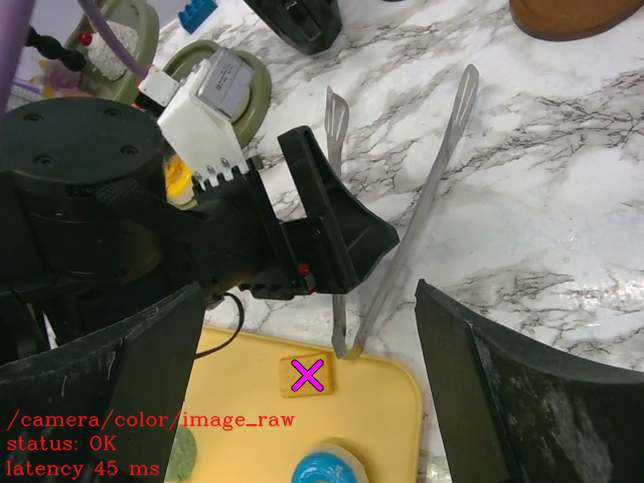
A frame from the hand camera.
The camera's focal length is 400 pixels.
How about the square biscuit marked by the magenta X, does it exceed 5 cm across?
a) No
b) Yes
a
